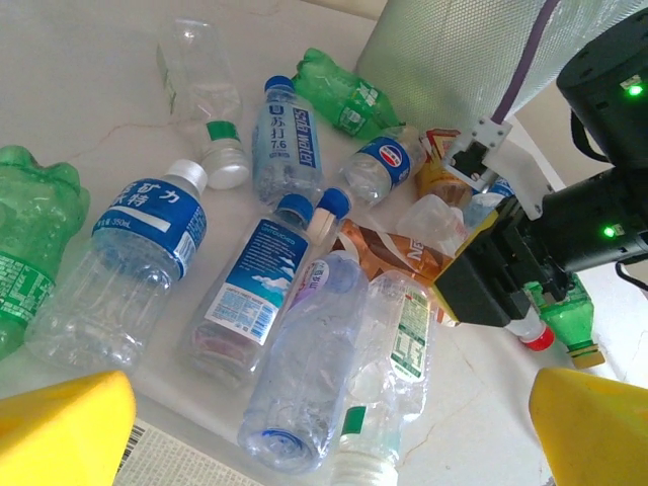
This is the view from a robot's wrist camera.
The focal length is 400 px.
If a laser dot intended for the small bottle at (95, 323) fell on the green bottle at (349, 101), would the dot be off to the right or left of where it should be?
Right.
Leaving out the nearer of the green bottle at (349, 101) and the small bottle at (95, 323) to the camera, is the green bottle at (349, 101) the one left?
Yes.
If the frame were rotated by two half-turns, where would the small bottle at (95, 323) sit relative to the green bottle at (349, 101), right or left?
Left.
If a depth image from this camera shows near things brighter, would the small bottle at (95, 323) appear brighter than the green bottle at (349, 101)?
Yes.
Turn the image a quarter turn counterclockwise. Which of the green bottle at (349, 101) or the small bottle at (95, 323) would then be further right?
The small bottle.
